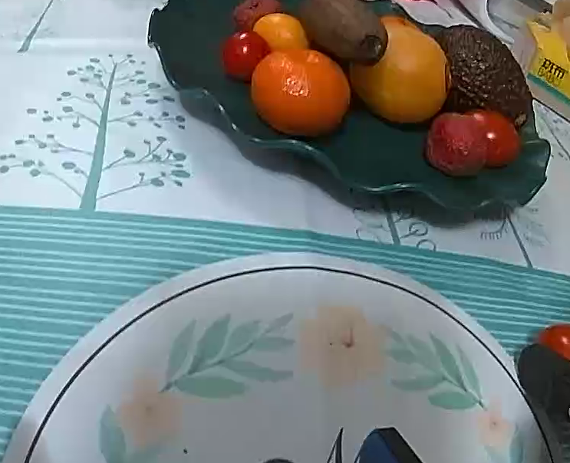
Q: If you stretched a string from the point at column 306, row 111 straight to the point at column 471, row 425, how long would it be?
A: It's about 14.1 centimeters.
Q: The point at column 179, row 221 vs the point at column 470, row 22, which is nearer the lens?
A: The point at column 179, row 221 sits closer.
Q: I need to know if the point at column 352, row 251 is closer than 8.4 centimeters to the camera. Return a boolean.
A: false
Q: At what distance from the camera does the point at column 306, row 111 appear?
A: About 20.1 centimeters.
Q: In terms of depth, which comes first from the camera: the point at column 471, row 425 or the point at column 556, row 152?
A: The point at column 471, row 425 is the nearer one.
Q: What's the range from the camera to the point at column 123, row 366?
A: About 13.3 centimeters from the camera.
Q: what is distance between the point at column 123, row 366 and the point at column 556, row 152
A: Around 33.5 centimeters, point to point.
